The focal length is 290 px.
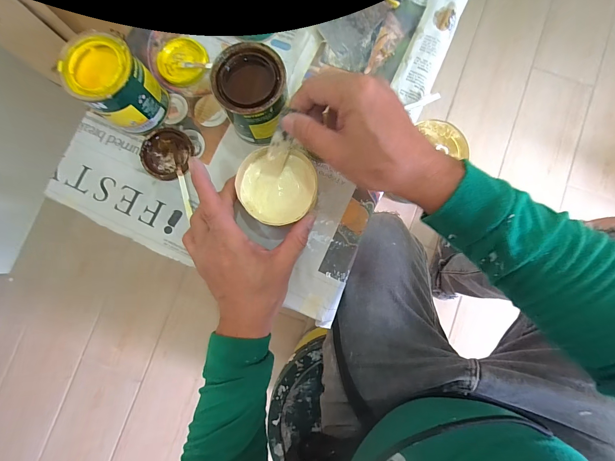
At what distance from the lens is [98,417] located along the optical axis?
2.656 feet

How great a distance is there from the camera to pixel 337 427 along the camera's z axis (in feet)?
1.330

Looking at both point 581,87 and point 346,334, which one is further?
point 581,87

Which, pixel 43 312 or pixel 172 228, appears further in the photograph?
pixel 43 312

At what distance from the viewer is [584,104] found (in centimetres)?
86.3

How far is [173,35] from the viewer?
35.9cm

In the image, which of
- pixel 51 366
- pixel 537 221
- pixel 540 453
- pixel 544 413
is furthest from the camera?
pixel 51 366

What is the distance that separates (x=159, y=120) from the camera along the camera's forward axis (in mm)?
344

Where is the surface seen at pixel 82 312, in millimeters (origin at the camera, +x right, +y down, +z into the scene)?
(-676, 248, 862)

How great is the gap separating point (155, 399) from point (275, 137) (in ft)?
2.988

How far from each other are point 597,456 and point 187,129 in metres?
0.611

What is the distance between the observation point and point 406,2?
35.0cm

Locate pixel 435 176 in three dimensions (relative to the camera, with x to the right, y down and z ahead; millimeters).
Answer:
(98, -41, 220)

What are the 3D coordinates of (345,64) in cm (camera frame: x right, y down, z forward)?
(4.6, -20.1, 34.8)

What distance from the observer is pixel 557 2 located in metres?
0.865

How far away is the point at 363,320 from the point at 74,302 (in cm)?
89.9

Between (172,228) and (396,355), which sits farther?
(396,355)

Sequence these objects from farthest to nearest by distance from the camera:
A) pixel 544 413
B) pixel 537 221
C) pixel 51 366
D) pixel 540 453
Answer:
pixel 51 366
pixel 544 413
pixel 540 453
pixel 537 221

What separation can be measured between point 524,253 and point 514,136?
85.7 centimetres

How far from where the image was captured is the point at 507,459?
252 mm

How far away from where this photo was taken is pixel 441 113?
2.883 feet

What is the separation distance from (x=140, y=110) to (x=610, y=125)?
122.0 centimetres

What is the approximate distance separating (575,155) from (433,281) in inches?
22.85
